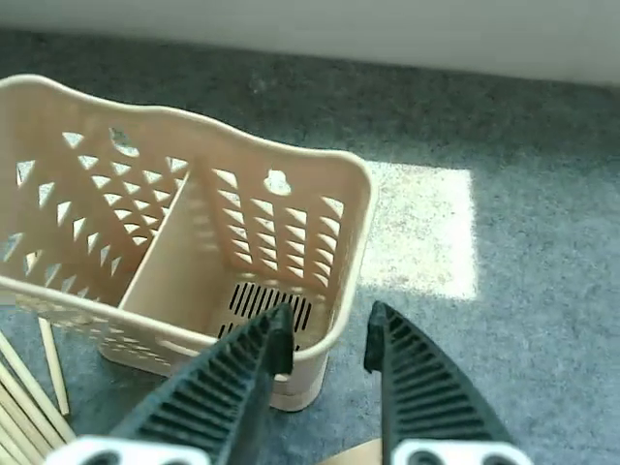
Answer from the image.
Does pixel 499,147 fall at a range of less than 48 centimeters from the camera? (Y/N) Y
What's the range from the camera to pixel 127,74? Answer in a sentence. The picture puts pixel 127,74 at a depth of 37.8 centimeters.
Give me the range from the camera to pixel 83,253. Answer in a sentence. Pixel 83,253 has a depth from the camera of 24.0 centimeters.
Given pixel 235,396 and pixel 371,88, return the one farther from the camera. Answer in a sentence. Out of pixel 235,396 and pixel 371,88, the one further from the camera is pixel 371,88.
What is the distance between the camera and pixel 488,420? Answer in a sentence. The camera is separated from pixel 488,420 by 8.4 centimeters.
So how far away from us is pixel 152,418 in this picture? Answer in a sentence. From where the picture was taken, pixel 152,418 is about 8.2 centimeters away.
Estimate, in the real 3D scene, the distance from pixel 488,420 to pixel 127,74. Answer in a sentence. The real-world distance between pixel 488,420 and pixel 127,74 is approximately 39.5 centimeters.
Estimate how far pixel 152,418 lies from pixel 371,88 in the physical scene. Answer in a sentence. Pixel 371,88 and pixel 152,418 sit about 35.6 centimeters from each other.
